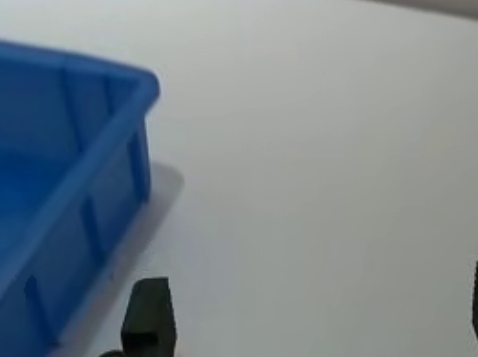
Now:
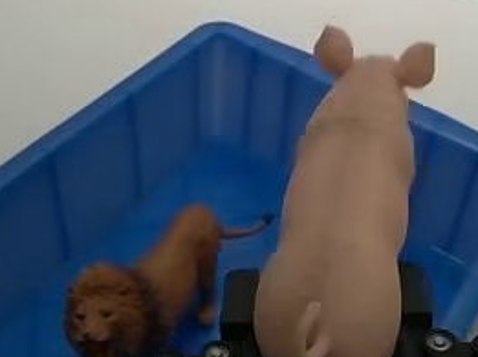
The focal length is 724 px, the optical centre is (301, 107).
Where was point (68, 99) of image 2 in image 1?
out of view
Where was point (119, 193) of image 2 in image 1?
out of view
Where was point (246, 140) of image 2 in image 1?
out of view
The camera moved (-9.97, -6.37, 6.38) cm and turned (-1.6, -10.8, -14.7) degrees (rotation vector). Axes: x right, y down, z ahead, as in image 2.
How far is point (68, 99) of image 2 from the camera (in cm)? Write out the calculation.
Match in image 1: out of view, so can't triangulate
Depth ≈ 42.1 cm
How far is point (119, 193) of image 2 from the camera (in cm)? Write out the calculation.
Match in image 1: out of view, so can't triangulate
Depth ≈ 33.7 cm
